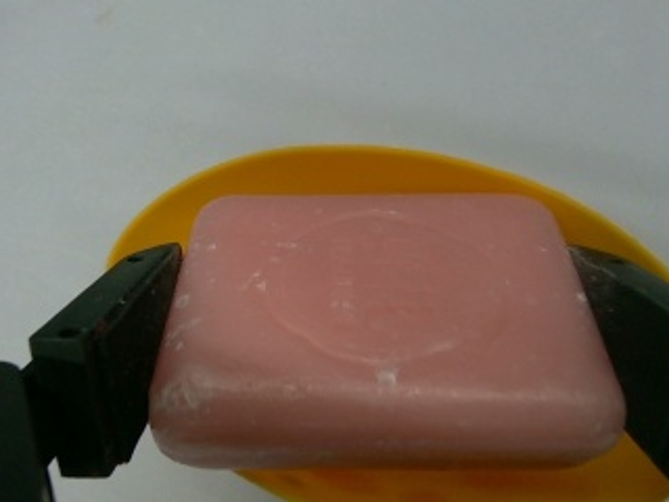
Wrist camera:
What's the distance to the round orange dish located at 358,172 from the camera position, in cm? The round orange dish located at 358,172 sits about 10.3 centimeters away.
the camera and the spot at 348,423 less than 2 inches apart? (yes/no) No
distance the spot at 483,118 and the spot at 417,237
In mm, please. Around 104 millimeters, point to point.
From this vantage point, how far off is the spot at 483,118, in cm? Maybe 16.7 centimeters.
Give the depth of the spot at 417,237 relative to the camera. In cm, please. It's 8.2 centimeters away.
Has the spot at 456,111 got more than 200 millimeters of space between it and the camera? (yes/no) No
